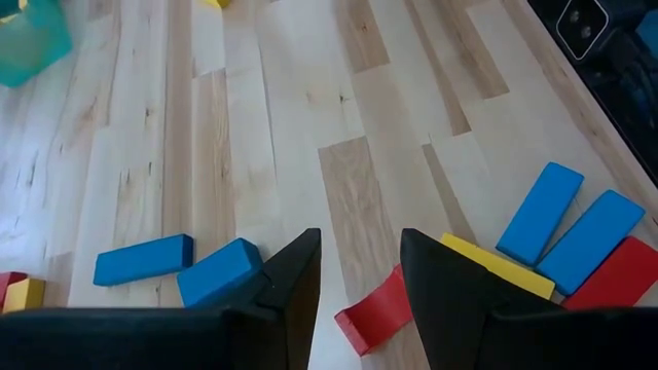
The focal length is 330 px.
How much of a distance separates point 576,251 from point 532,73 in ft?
0.527

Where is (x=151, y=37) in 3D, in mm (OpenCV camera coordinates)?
(-241, -202, 442)

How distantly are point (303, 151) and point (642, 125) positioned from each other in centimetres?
26.7

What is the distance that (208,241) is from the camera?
0.983ft

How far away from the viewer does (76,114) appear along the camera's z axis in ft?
1.366

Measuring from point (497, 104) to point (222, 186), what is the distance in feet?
0.850

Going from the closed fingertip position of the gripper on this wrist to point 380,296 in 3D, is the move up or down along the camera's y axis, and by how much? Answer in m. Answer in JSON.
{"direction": "down", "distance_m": 0.057}

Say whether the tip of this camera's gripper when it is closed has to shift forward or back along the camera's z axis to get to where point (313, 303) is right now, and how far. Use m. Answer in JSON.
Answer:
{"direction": "back", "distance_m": 0.021}

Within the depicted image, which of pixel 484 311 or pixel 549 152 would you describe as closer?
pixel 484 311

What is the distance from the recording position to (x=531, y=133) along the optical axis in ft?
0.876

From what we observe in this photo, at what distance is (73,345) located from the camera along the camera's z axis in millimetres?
37

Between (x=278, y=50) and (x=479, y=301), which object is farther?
(x=278, y=50)

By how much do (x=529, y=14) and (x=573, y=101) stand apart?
0.103 m

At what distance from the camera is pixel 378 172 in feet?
0.938

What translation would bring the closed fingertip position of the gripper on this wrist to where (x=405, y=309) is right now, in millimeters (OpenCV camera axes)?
(40, 64, 117)

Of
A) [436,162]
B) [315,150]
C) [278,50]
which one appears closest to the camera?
[436,162]

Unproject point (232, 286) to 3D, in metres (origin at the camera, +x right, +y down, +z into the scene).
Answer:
(-0.075, 0.074, 0.252)

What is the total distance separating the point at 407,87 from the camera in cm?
31.3

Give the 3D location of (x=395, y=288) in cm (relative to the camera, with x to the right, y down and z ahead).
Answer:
(4.4, 6.9, 22.9)

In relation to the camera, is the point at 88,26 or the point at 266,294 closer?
the point at 266,294

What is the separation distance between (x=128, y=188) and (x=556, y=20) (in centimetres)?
44.9

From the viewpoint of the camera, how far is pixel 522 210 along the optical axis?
9.15 inches

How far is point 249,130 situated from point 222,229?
105 mm

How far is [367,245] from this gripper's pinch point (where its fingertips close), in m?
0.157

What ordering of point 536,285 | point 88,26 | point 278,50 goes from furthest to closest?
point 88,26 → point 278,50 → point 536,285

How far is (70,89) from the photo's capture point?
44.0 centimetres

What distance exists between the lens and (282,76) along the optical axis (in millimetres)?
357
